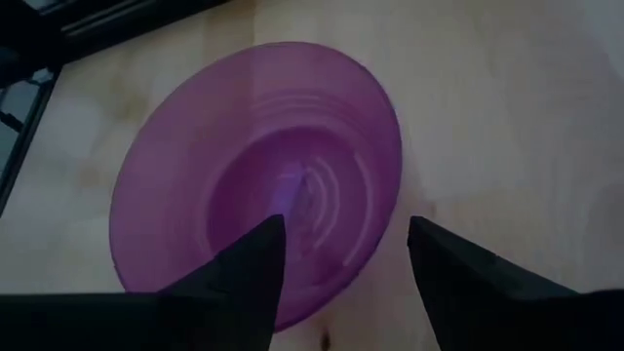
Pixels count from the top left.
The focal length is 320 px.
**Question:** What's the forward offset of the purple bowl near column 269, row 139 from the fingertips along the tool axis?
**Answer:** approximately 7.1cm

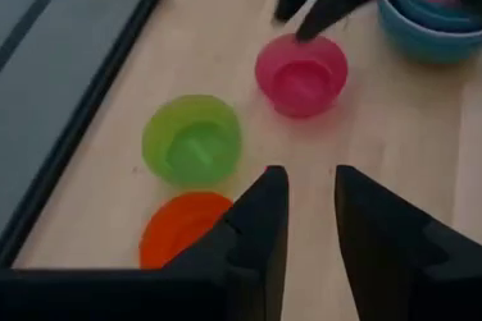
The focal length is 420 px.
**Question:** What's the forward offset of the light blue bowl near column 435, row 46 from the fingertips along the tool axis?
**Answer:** approximately 40.6cm

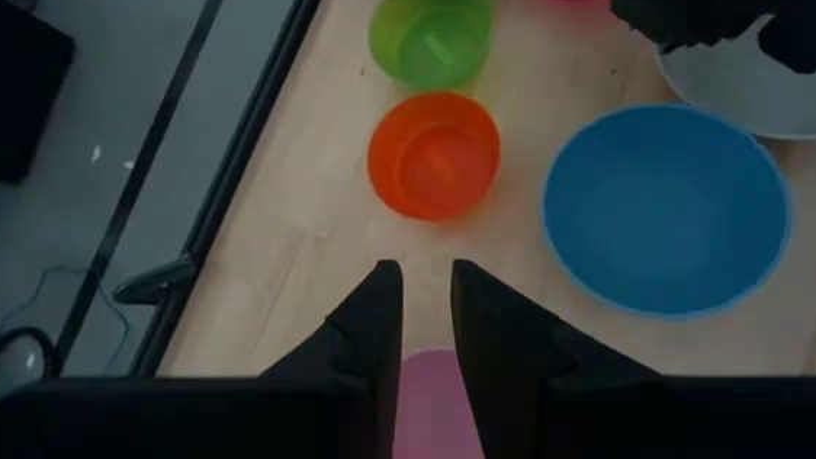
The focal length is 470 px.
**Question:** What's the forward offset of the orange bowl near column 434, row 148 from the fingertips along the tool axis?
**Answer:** approximately 35.0cm

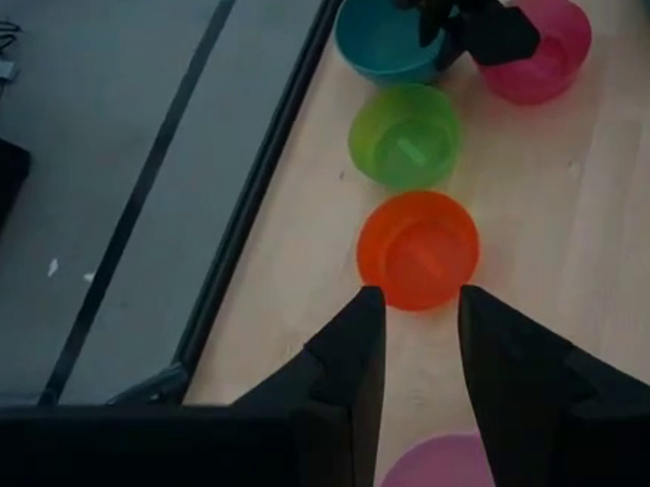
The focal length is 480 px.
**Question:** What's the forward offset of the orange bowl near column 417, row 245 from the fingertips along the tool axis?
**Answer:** approximately 36.4cm

